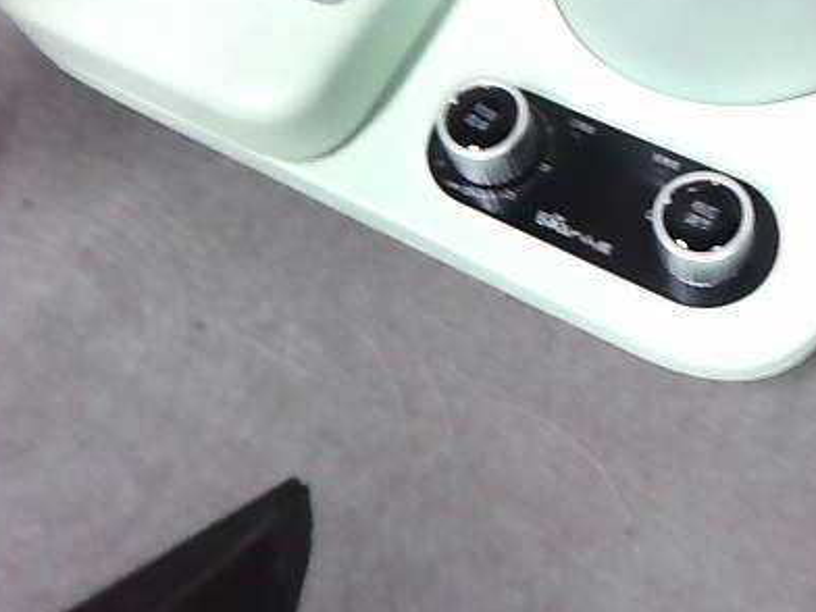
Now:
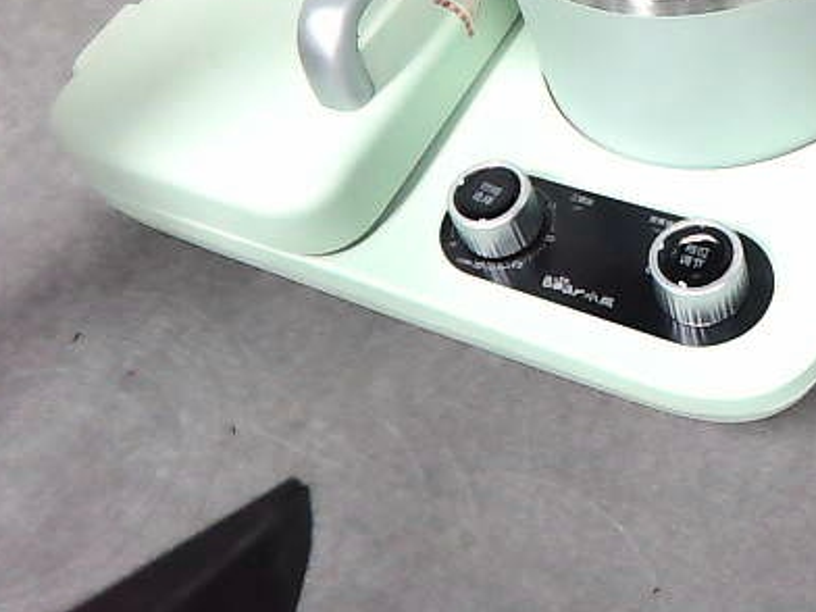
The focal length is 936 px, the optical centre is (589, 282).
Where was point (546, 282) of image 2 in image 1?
[540, 218]
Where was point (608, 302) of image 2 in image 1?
[605, 249]
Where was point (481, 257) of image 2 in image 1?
[471, 182]
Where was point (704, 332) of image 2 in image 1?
[703, 292]
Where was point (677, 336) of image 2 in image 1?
[674, 293]
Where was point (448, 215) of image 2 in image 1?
[437, 130]
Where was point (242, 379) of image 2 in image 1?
[208, 272]
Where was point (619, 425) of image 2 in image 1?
[602, 359]
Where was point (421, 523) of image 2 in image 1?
[396, 443]
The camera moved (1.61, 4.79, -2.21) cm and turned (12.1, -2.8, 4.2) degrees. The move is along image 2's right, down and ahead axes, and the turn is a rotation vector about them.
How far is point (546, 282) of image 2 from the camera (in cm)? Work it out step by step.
Match in image 1: (540, 218)
Lens distortion: small
Corrected for the turn = (540, 218) rotated by (-12.1, 2.8, -4.2) degrees = (588, 419)
Shift in y = 419 - 282 = 137 px
Pixels from centre = 419 - 282 = 137 px
Depth = (focal length · move down - pixels from centre · move ahead) / shift = (936 · 4.79 - 137 · (-2.21)) / 137 = (4483.44 - (-302.77)) / 137 = 4786.21 / 137 = 34.9 cm
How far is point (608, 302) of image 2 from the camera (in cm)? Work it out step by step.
Match in image 1: (605, 249)
Lens distortion: small
Corrected for the turn = (605, 249) rotated by (-12.1, 2.8, -4.2) degrees = (656, 446)
Shift in y = 446 - 302 = 144 px
Pixels from centre = 446 - 282 = 164 px
Depth = (focal length · move down - pixels from centre · move ahead) / shift = (936 · 4.79 - 164 · (-2.21)) / 144 = (4483.44 - (-362.44)) / 144 = 4845.88 / 144 = 33.7 cm
